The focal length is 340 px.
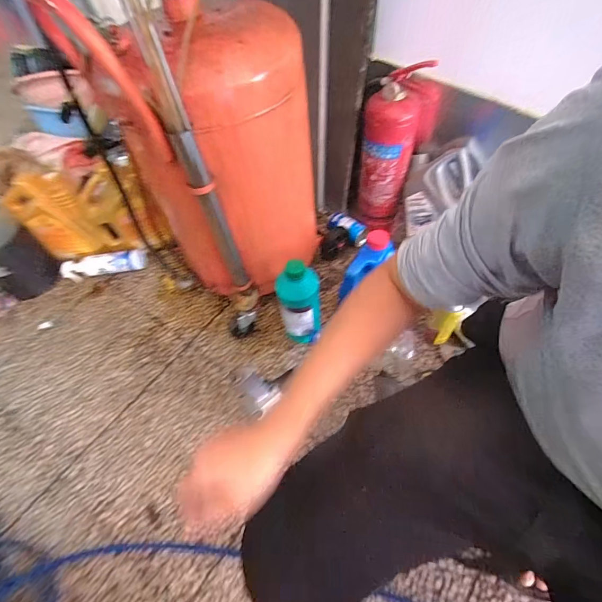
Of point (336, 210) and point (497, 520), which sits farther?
point (336, 210)

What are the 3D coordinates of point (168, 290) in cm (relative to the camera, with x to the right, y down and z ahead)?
(-39.3, -3.2, 100.0)

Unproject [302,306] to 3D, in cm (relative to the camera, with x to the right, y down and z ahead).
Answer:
(0.3, 1.1, 74.1)

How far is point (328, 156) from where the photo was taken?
953 millimetres

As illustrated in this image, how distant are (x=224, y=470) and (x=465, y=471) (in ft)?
0.874

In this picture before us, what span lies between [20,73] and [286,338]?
3.441 feet

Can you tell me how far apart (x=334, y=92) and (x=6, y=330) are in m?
1.096

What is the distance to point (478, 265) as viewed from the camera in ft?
0.959

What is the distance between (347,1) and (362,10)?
0.034 meters

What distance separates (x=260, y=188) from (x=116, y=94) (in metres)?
0.267

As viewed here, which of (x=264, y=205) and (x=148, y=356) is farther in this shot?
(x=148, y=356)

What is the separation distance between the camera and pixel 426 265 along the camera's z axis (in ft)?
1.127

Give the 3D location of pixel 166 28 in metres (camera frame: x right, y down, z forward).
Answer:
(-0.213, -0.433, 0.535)

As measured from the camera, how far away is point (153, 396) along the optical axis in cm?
82.5

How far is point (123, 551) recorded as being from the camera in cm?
64.9

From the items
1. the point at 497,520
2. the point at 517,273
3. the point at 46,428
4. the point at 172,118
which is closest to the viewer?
the point at 517,273

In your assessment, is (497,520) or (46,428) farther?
(46,428)

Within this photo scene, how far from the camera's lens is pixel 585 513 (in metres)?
0.331

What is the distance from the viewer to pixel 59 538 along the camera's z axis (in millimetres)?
668

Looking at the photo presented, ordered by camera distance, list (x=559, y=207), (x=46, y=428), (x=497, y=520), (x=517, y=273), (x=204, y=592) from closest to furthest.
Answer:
(x=559, y=207), (x=517, y=273), (x=497, y=520), (x=204, y=592), (x=46, y=428)

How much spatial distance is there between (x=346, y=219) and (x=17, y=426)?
101.3cm

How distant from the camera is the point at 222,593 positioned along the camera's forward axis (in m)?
0.606

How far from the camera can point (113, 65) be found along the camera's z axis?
1.445 feet
